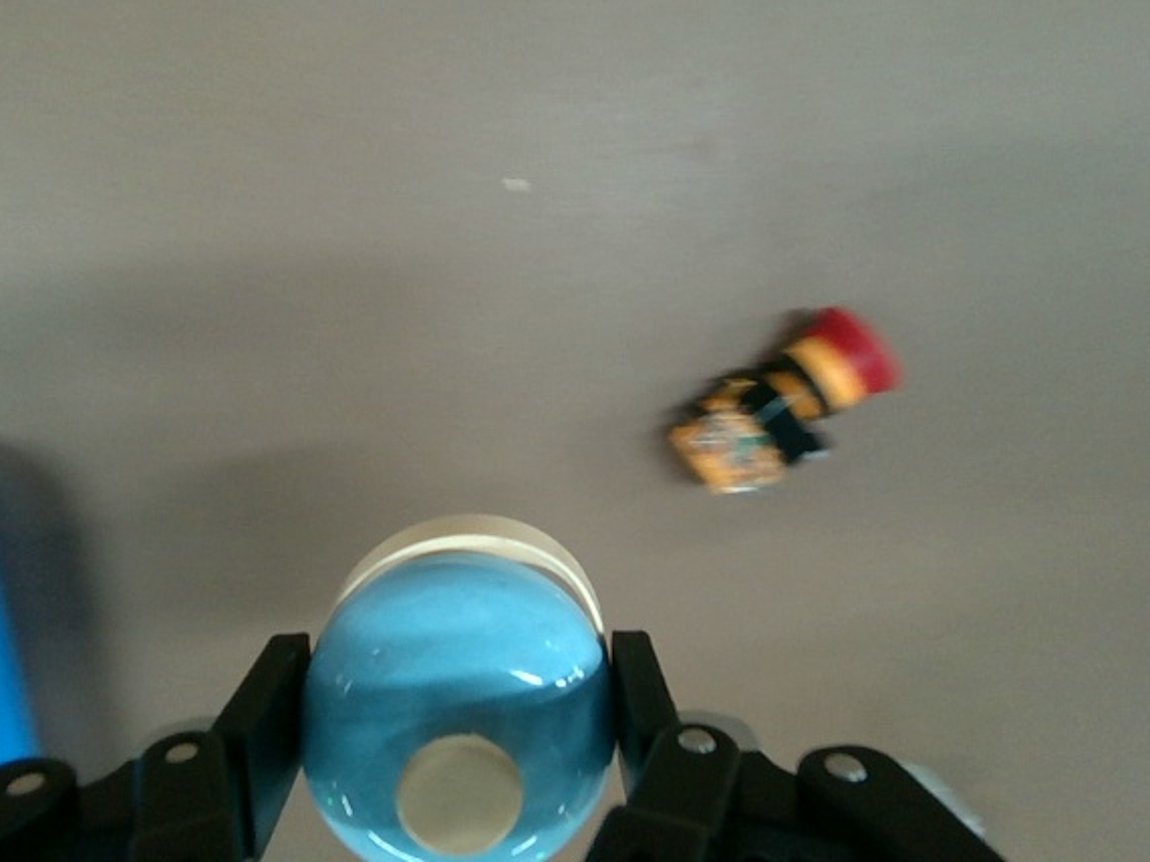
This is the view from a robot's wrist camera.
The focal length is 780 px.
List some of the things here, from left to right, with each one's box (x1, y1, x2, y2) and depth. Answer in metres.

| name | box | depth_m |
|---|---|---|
| blue plastic container | [304, 552, 612, 862] | 0.122 |
| orange toy figure | [671, 308, 900, 493] | 0.277 |

